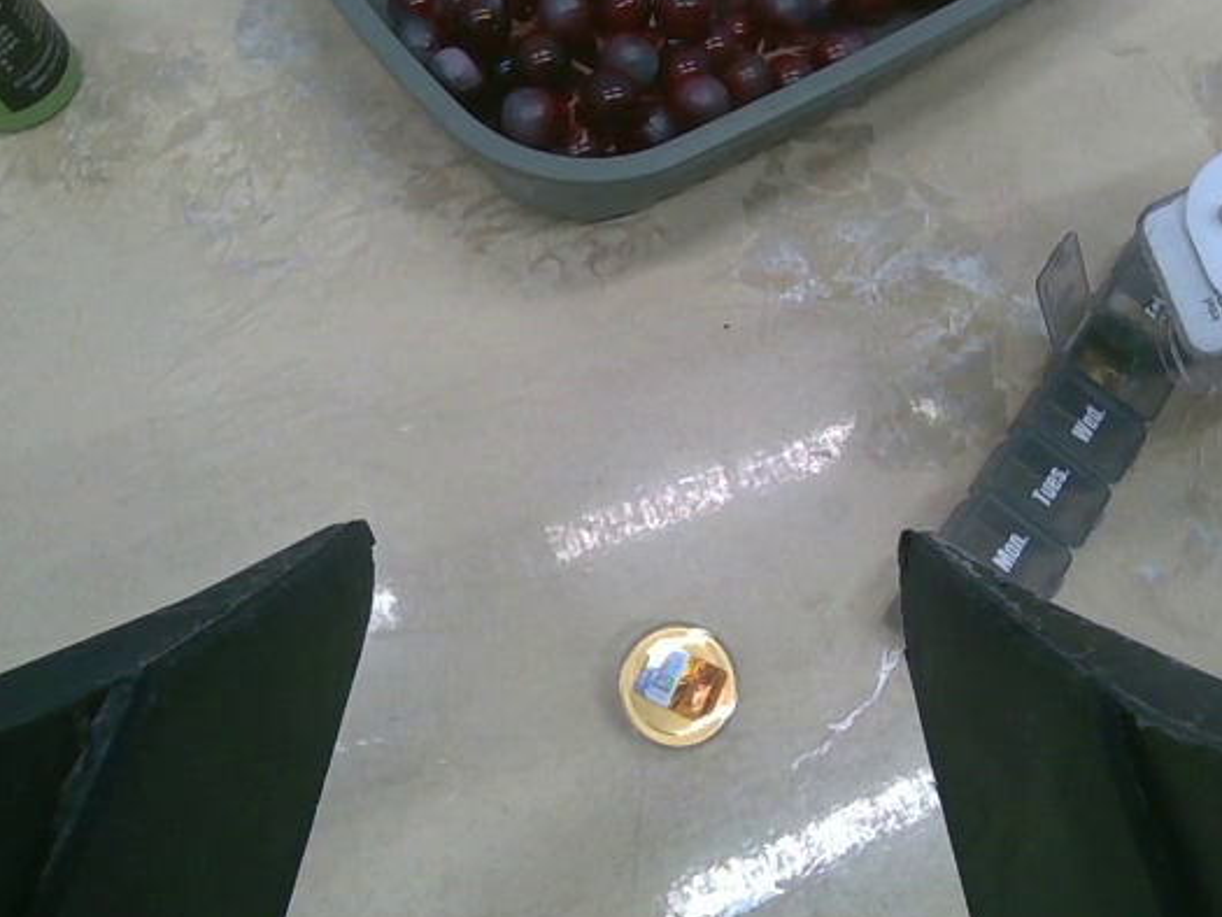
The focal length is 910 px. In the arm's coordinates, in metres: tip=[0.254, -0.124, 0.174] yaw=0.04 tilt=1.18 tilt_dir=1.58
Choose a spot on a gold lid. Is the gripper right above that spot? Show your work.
Gold lid: at (676, 683)
Where the gripper would land: (608, 634)
Gap right in the picture: about 0.021 m
Gap up in the picture: about -0.016 m
Picture right, in the arm's axes = (cos(yaw), sin(yaw)) = (cos(0.04), sin(0.04)) = (0.999, 0.040)
Picture up, in the arm's axes = (-sin(yaw), cos(yaw)) = (-0.040, 0.999)
Move = gap right * picture right + gap up * picture up = 0.021 * (0.999, 0.040) + (-0.016) * (-0.040, 0.999) = (0.022, -0.015) m
Goal = tip + move = (0.254, -0.124) + (0.022, -0.015) = (0.276, -0.139) m
Length of the move = sqrt(0.022^2 + (-0.015)^2) = 0.027 m
Lined up (within 0.02 m)? 0.027 >= 0.02, so no
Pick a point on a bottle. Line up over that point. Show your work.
Bottle: at (3, 70)
Where the gripper would land: (608, 634)
Gap right in the picture: about -0.211 m
Gap up in the picture: about 0.179 m
Picture right, in the arm's axes = (cos(yaw), sin(yaw)) = (cos(0.04), sin(0.04)) = (0.999, 0.040)
Picture up, in the arm's axes = (-sin(yaw), cos(yaw)) = (-0.040, 0.999)
Move = gap right * picture right + gap up * picture up = -0.211 * (0.999, 0.040) + 0.179 * (-0.040, 0.999) = (-0.218, 0.170) m
Goal = tip + move = (0.254, -0.124) + (-0.218, 0.170) = (0.036, 0.046) m
Length of the move = sqrt((-0.218)^2 + 0.170^2) = 0.276 m
Lined up to begin with (within 0.02 m)? 0.276 >= 0.02, so no
